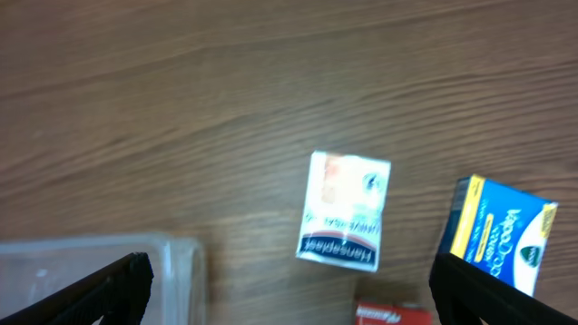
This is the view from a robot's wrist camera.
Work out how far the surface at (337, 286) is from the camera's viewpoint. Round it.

Somewhere near 32 cm.

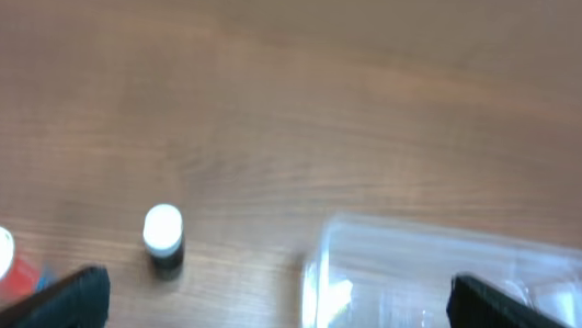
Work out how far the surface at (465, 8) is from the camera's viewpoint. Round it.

Somewhere near 53 cm.

